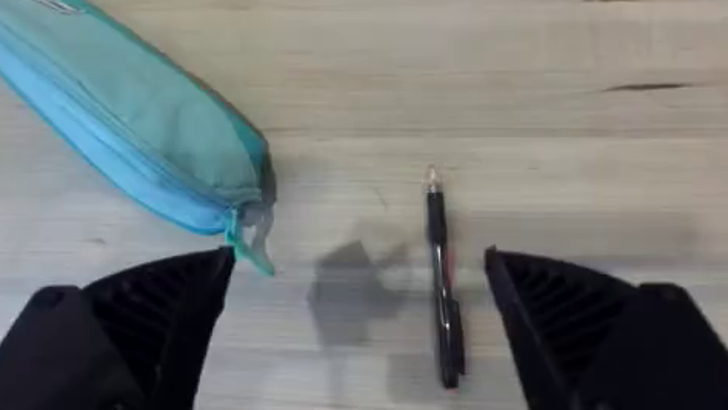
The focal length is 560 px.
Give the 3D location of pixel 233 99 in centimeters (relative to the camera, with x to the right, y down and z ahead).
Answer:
(-9.2, -7.4, 39.7)

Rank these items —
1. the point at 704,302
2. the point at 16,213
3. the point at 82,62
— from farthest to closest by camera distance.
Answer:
the point at 16,213
the point at 704,302
the point at 82,62

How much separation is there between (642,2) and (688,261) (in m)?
0.174

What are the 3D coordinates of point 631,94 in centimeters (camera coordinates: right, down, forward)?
(17.7, -7.3, 37.7)

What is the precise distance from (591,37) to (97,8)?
13.49 inches

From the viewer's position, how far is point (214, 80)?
1.307ft

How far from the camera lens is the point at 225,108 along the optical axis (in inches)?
14.49

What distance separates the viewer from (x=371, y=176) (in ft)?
1.265

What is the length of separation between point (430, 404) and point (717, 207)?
8.93 inches

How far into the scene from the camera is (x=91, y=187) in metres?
0.400

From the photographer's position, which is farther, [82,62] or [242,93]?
[242,93]

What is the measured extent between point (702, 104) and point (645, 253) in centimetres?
10.5

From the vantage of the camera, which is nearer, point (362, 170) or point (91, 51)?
point (91, 51)

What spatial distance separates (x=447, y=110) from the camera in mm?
385

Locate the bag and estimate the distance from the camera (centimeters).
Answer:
(103,96), 30.9 centimeters

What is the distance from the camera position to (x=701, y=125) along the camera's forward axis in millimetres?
372

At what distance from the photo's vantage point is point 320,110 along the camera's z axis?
391 millimetres

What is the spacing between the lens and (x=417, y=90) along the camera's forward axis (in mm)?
388
